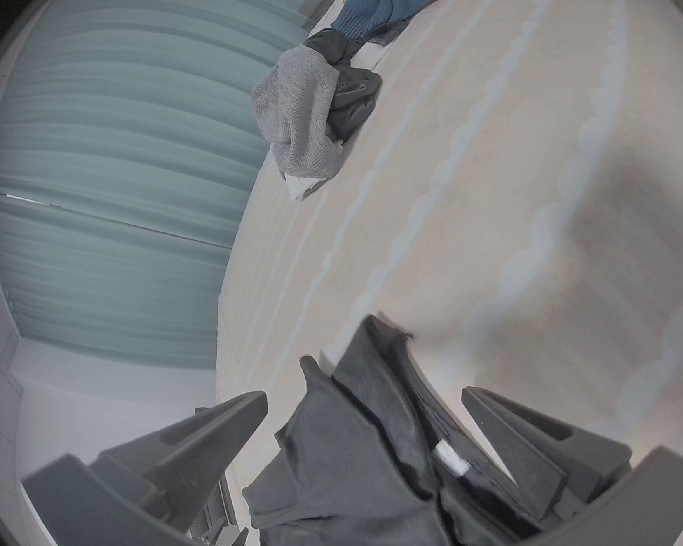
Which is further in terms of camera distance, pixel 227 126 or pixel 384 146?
pixel 227 126

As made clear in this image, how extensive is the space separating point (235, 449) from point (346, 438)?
97 millimetres

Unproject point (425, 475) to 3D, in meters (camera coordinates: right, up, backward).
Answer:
(0.041, -0.104, -0.077)

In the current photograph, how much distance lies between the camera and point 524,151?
3.27 inches

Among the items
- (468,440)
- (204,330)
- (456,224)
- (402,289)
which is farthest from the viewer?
(204,330)

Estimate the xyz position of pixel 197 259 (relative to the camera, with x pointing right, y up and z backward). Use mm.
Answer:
(-1079, 114, -1445)

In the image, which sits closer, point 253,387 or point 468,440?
point 468,440

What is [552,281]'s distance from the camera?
66 mm

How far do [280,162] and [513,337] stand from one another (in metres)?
0.30

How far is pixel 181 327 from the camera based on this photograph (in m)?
1.69

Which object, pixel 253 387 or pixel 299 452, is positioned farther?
pixel 253 387

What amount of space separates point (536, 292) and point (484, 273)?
0.03m

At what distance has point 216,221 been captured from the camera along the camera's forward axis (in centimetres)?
135.7

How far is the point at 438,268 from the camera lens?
11.8 cm

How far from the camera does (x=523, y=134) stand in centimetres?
8.3

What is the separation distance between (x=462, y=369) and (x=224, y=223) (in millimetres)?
1613

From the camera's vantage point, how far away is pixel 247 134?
1133 millimetres

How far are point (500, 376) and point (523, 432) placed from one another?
1.70 inches

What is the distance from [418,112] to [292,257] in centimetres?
23.7

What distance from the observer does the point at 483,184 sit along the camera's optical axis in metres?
0.10

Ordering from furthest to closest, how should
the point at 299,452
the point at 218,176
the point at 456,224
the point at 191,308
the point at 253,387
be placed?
the point at 191,308 > the point at 218,176 > the point at 253,387 > the point at 299,452 > the point at 456,224

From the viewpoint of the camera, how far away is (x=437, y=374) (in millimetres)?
103

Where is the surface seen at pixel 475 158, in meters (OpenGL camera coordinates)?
(0.081, 0.072, -0.108)
